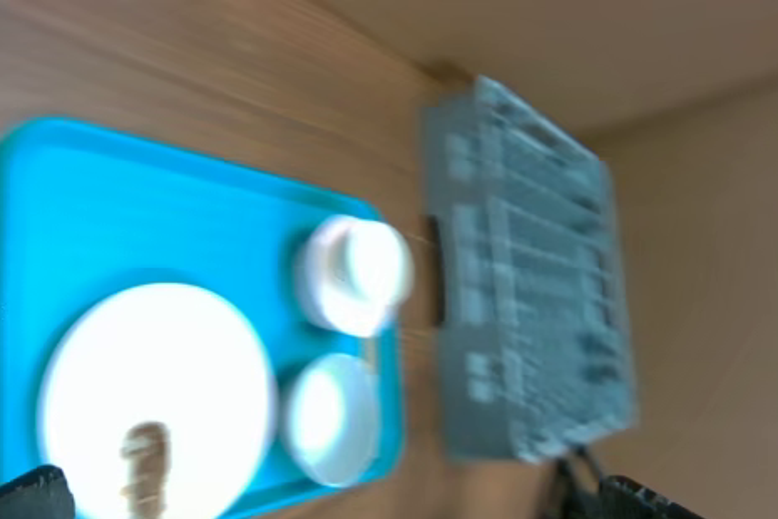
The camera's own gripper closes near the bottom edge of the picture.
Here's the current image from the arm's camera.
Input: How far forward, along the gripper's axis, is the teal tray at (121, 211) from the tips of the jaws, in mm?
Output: 333 mm
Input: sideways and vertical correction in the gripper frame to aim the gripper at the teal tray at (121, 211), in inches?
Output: 6.4 in to the left; 1.9 in down
